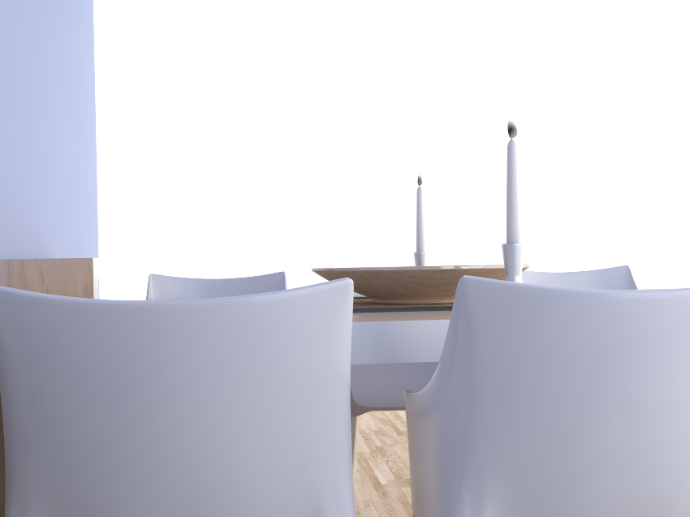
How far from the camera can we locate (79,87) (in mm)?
3715

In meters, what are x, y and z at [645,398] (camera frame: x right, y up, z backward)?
(0.37, -0.17, -0.89)

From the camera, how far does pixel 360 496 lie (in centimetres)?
250

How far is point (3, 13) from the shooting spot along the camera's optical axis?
2619mm

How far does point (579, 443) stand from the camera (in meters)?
0.90

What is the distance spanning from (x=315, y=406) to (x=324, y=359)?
2.4 inches

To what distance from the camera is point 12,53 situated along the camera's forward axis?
270 cm

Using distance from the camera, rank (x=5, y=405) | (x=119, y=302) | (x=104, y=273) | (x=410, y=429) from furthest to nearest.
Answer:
(x=104, y=273) > (x=410, y=429) > (x=5, y=405) > (x=119, y=302)

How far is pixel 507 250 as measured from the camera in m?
1.28

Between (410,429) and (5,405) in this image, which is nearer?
(5,405)

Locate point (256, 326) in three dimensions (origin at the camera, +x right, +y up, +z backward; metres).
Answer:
(-0.10, -0.08, -0.83)

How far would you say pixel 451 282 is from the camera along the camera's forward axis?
1.47 metres

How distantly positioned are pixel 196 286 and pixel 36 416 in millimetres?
1532

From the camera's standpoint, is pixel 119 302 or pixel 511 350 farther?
pixel 511 350

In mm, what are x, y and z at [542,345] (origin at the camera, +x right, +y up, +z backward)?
(244, -107, -888)

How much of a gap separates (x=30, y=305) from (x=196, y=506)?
0.31m

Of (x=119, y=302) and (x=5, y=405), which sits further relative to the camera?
(x=5, y=405)

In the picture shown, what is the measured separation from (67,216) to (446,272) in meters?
2.52

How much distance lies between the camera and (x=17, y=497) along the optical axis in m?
0.88

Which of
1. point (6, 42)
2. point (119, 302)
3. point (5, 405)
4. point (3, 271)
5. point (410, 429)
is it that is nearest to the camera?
point (119, 302)

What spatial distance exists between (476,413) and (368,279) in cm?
59

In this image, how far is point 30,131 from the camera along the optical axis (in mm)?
2892

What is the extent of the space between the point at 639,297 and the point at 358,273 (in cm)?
68
